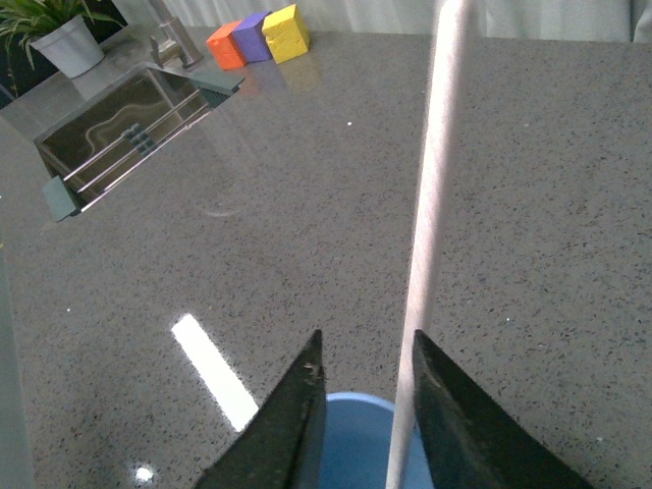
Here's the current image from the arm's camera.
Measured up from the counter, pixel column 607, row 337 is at 0 cm.
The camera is 24 cm above the counter.
